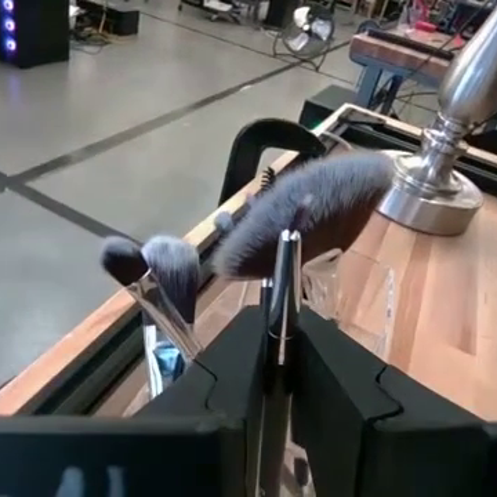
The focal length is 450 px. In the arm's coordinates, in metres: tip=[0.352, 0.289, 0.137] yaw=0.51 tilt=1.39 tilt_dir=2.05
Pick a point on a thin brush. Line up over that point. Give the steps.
Thin brush: pixel (279, 282)
Where the gripper would land: (283, 330)
Error right in the image ≈ -0.004 m
Error up in the image ≈ -0.006 m (as if seen from straight overhead; perspective puts the point's pixel above the landing spot)
Image right, in the arm's axes = (cos(yaw), sin(yaw)) = (cos(0.51), sin(0.51)) = (0.873, 0.488)
Image up, in the arm's axes = (-sin(yaw), cos(yaw)) = (-0.488, 0.873)
Move = error right × image right + error up × image up = -0.004 × (0.873, 0.488) + (-0.006) × (-0.488, 0.873) = (-0.001, -0.007) m
New position = tip + move = (0.352, 0.289) + (-0.001, -0.007) = (0.351, 0.282) m
Length of the move = √((-0.001)² + (-0.007)²) = 0.007 m
Lined up before the move (within 0.02 m)? 0.007 < 0.02, so yes
